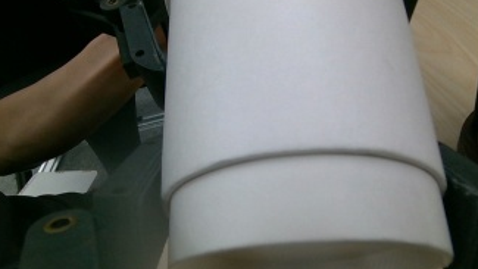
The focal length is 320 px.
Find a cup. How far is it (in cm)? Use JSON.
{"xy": [294, 68], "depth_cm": 5.9}
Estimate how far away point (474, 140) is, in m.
0.194
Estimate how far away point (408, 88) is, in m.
0.066
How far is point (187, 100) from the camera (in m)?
0.065
